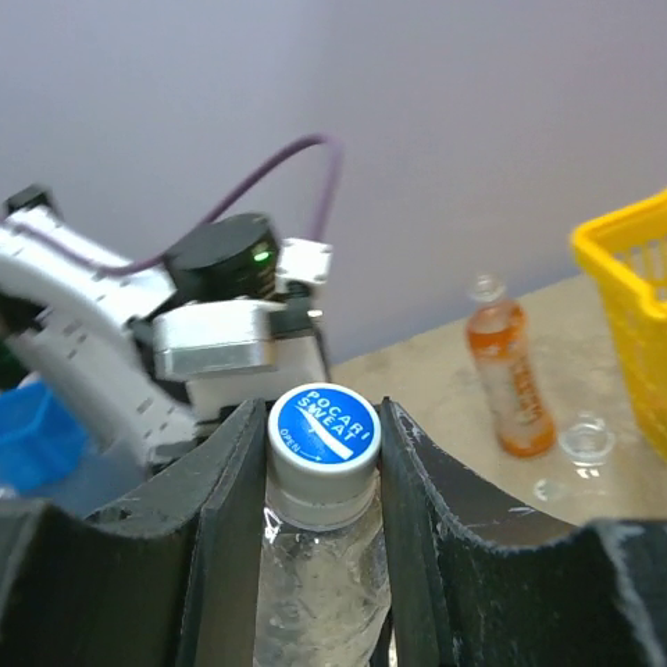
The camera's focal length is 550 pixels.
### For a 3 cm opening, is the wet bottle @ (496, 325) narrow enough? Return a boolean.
false

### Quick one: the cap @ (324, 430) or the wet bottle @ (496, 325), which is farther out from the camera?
wet bottle

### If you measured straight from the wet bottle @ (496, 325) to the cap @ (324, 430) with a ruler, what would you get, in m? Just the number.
0.41

